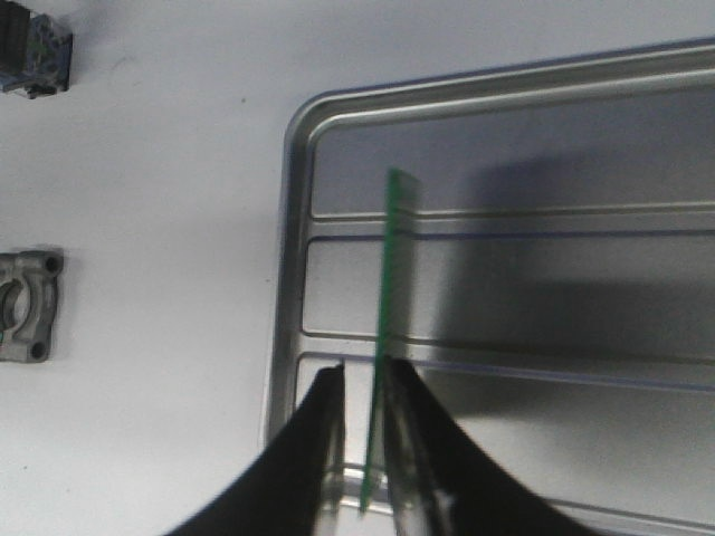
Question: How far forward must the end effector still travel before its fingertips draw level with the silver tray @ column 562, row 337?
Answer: roughly 5.8 cm

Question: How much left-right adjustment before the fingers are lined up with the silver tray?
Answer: right 6.3 cm

